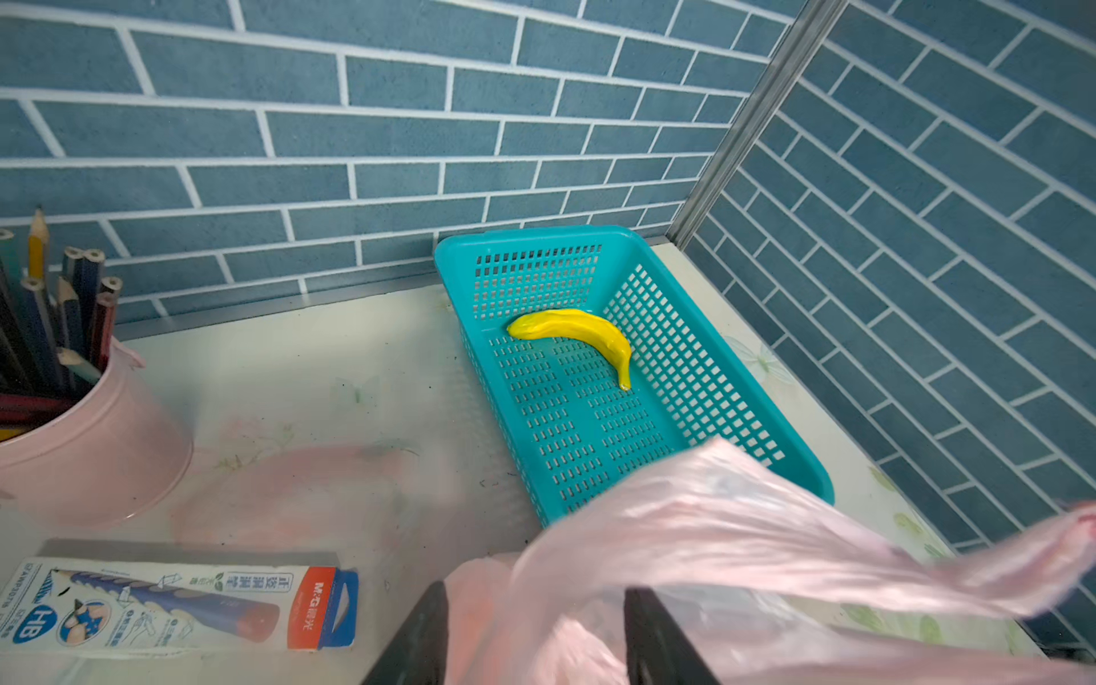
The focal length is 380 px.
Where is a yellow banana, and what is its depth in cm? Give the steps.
Pixel: (575, 326)
Opposite edges: (528, 314), (629, 362)
Size in pixels = sqrt((629 - 528)^2 + (362 - 314)^2) = 112 px
True size ≈ 13.7 cm
Depth = focal length * true size / size in pixels = 380 * 13.7 / 112 = 46.5 cm
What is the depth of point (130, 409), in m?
0.240
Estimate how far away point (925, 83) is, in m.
0.444
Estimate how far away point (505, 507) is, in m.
0.358
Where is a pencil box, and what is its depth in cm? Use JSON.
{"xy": [178, 599], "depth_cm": 25.1}
